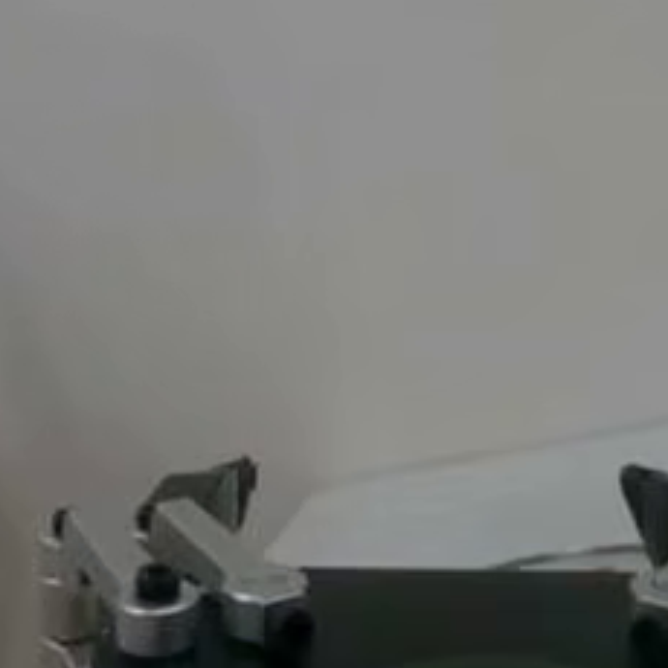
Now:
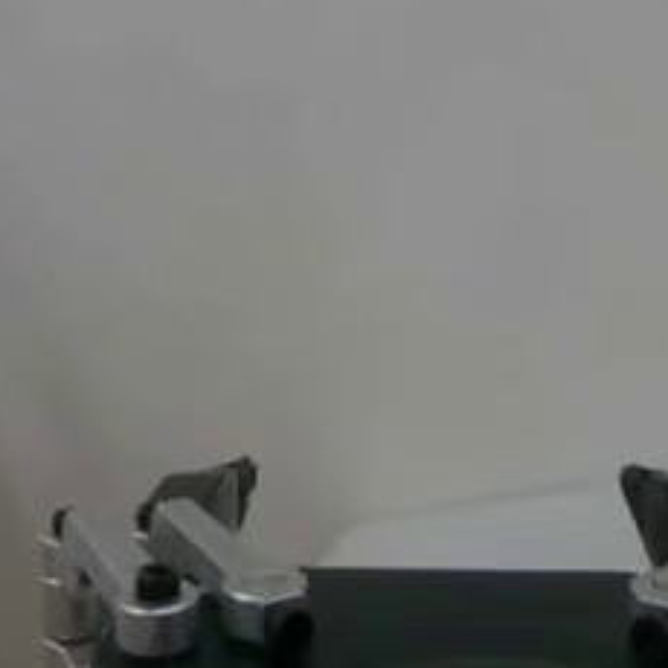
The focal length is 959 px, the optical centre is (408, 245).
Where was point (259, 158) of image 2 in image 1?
[219, 129]
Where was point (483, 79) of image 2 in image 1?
[436, 47]
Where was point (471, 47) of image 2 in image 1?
[424, 16]
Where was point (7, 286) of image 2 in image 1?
out of view
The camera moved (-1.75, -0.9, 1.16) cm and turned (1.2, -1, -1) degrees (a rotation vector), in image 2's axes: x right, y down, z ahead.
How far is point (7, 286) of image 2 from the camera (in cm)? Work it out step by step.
In image 1: out of view, so can't triangulate
Depth ≈ 80.1 cm
